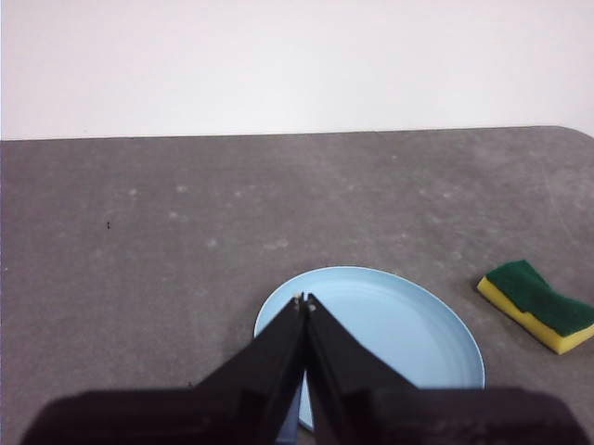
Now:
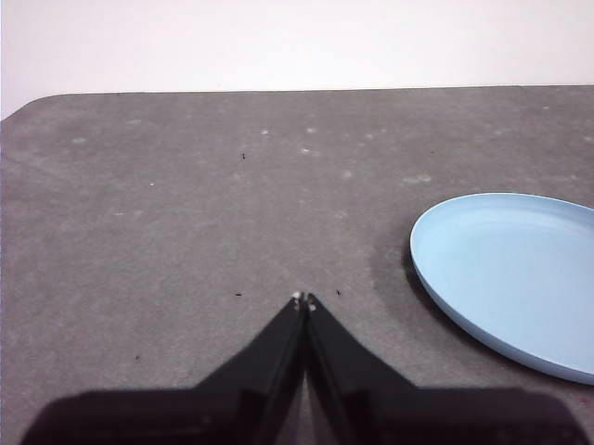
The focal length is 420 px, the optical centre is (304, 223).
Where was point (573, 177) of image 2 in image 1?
[403, 235]
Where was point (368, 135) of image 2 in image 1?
[237, 193]
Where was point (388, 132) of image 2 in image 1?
[255, 188]
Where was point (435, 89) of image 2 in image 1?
[303, 135]
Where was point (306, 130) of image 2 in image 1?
[177, 188]
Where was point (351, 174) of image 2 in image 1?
[216, 242]
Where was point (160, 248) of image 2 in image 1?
[13, 352]
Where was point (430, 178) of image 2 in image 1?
[287, 243]
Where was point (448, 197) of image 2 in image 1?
[299, 268]
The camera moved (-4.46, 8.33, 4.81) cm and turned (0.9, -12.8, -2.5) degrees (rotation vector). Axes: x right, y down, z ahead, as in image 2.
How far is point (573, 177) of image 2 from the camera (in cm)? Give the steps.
Match in image 1: (403, 235)
Lens distortion: small
Corrected for the turn = (403, 235) rotated by (-0.9, 12.8, 2.5) degrees = (509, 250)
Shift in y = 250 - 177 = 73 px
Pixels from centre = 250 - 223 = 27 px
Depth = (focal length · move down - pixels from centre · move ahead) / shift = (420 · 8.33 - 27 · 4.81) / 73 = (3498.6 - 129.87) / 73 = 3368.73 / 73 = 46.1 cm
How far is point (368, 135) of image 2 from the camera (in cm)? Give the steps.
Match in image 1: (237, 193)
Lens distortion: small
Corrected for the turn = (237, 193) rotated by (-0.9, 12.8, 2.5) degrees = (333, 199)
Shift in y = 199 - 135 = 64 px
Pixels from centre = 199 - 223 = -24 px
Depth = (focal length · move down - pixels from centre · move ahead) / shift = (420 · 8.33 - (-24) · 4.81) / 64 = (3498.6 - (-115.44)) / 64 = 3614.04 / 64 = 56.5 cm
